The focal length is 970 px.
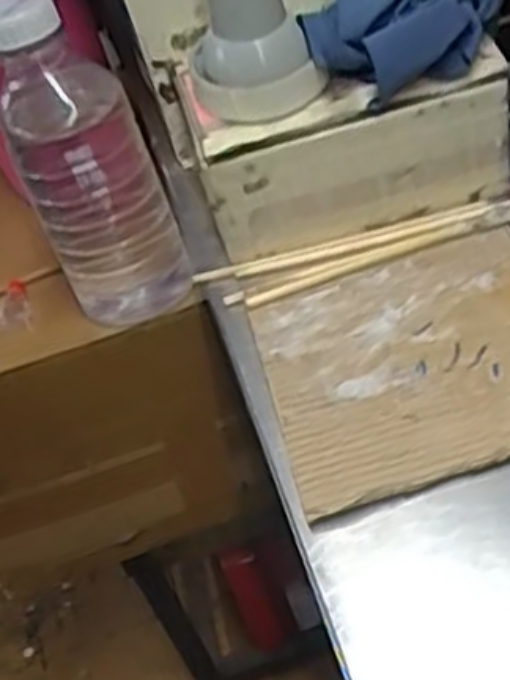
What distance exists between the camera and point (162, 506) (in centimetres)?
91.8

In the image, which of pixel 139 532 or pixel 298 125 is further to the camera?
pixel 139 532

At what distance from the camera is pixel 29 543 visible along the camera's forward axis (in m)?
0.91

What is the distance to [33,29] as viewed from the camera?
0.66m

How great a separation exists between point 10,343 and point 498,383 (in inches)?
16.06

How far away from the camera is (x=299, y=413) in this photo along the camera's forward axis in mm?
554

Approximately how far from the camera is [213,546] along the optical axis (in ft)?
3.39

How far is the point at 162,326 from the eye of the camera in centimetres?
77.0

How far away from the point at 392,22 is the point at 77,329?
1.089ft

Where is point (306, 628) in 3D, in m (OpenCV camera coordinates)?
(0.066, 0.383, 1.247)

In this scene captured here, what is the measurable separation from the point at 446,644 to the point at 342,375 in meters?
0.18

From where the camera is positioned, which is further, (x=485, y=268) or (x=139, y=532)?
(x=139, y=532)

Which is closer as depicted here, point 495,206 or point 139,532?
point 495,206

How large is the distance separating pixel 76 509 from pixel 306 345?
39.6 centimetres

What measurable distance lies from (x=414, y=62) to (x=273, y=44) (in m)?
0.09

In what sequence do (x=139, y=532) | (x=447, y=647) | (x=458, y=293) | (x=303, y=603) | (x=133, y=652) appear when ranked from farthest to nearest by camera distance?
1. (x=133, y=652)
2. (x=303, y=603)
3. (x=139, y=532)
4. (x=458, y=293)
5. (x=447, y=647)

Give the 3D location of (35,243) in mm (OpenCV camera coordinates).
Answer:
(-190, -81, 909)

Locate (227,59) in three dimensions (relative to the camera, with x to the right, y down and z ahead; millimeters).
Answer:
(-14, -167, 626)

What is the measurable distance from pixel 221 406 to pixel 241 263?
231 mm

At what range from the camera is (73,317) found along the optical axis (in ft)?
2.60

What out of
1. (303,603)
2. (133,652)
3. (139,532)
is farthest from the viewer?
(133,652)

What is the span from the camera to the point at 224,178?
1.996ft

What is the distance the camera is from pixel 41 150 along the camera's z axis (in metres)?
0.69
